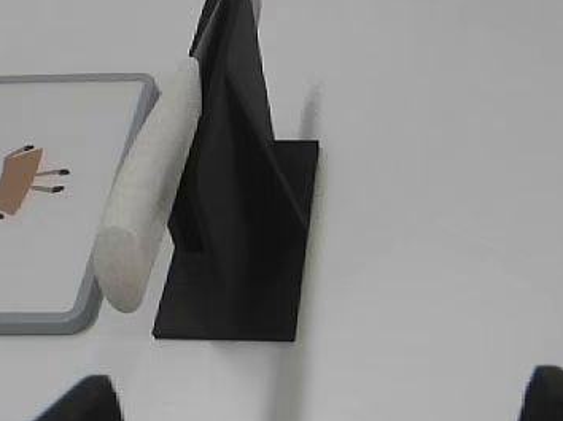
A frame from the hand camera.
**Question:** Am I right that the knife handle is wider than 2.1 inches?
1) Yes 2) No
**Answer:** 2)

